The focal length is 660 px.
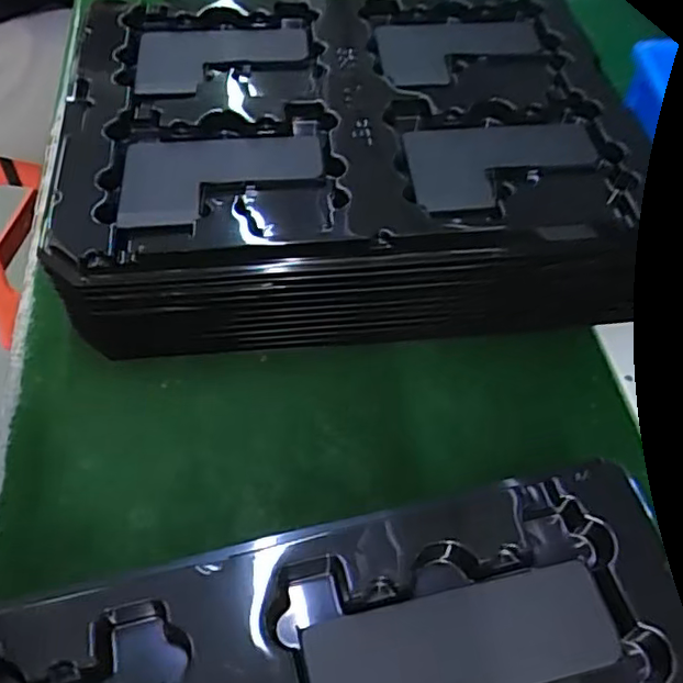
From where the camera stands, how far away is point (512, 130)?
0.341m

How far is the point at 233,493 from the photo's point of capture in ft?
0.949

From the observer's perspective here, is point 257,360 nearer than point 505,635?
No

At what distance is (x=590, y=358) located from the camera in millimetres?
343

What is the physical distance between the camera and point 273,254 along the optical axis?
0.287 metres

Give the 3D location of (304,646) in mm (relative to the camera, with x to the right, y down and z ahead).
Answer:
(-11, 93, 202)

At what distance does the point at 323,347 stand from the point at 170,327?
3.00 inches

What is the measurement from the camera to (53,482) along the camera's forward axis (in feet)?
0.947

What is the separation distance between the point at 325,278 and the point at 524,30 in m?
0.220

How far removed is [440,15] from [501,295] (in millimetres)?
192

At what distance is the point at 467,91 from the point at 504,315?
12.2 centimetres

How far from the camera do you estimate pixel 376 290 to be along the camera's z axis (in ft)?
1.013

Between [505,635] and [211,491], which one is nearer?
[505,635]

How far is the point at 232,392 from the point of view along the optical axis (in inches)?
12.66

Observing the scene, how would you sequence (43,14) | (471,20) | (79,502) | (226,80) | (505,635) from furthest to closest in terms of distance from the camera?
(43,14)
(471,20)
(226,80)
(79,502)
(505,635)

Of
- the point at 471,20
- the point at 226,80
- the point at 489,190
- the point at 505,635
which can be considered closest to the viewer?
the point at 505,635

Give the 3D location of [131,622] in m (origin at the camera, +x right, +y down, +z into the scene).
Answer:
(-0.066, 0.088, 0.206)

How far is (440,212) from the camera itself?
0.305m

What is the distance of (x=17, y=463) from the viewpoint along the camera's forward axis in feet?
0.967

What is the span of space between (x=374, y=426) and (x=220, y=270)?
102mm

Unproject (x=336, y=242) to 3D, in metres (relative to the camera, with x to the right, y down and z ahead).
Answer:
(-0.002, -0.043, 0.287)

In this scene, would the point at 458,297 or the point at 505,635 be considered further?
the point at 458,297

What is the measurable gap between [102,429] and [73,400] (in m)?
0.024
